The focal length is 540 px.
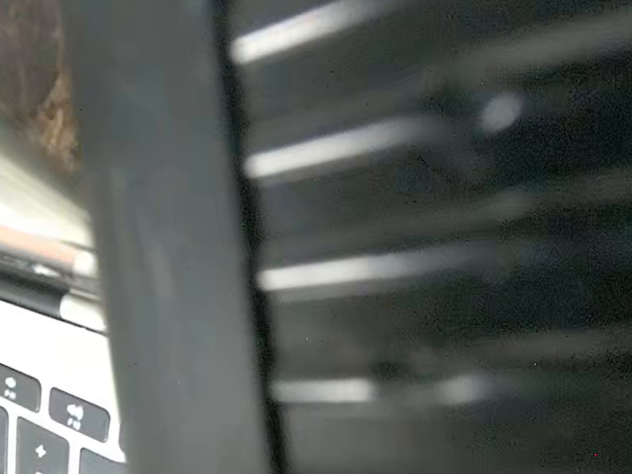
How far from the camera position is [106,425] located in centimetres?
10.2

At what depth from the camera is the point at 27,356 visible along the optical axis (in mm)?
109

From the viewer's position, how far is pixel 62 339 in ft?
0.347

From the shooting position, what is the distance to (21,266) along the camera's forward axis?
111 mm

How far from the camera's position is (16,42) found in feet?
0.367

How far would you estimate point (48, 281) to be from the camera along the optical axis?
4.27 inches
